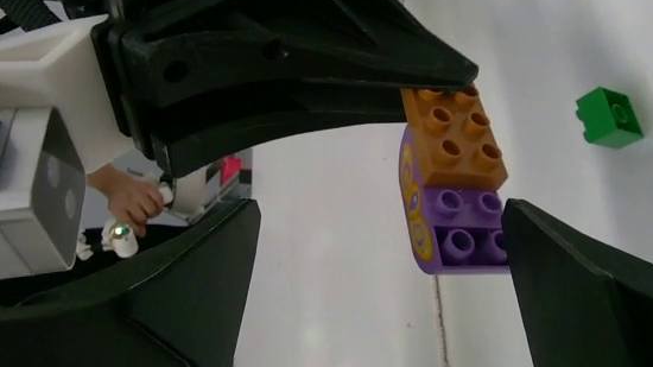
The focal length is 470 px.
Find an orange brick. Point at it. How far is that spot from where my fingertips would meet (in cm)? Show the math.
Where the fingertips would meet: pixel (379, 212), depth ≈ 14.9 cm
Orange brick: pixel (455, 144), depth ≈ 17.0 cm
Forward = object depth - fingertip depth = 17.0 - 14.9 = 2.1 cm
Right of the fingertips ≈ 2.7 cm
Down from the fingertips ≈ -2.2 cm
Straight-line distance = √(forward² + right² + down²) = √(2.1² + 2.7² + (-2.2)²) = 4.1 cm
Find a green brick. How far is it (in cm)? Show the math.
Position in the image: (606, 112)
Edge pixels: (595, 90), (618, 147)
Apparent span = √((618 - 595)² + (147 - 90)²) = 61 px
Real span ≈ 4.0 cm
Depth = focal length · real span / apparent span = 470 · 4.0 / 61 = 30.8 cm
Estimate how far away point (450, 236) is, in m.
0.154
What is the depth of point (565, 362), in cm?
10.1
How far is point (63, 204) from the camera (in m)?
0.146
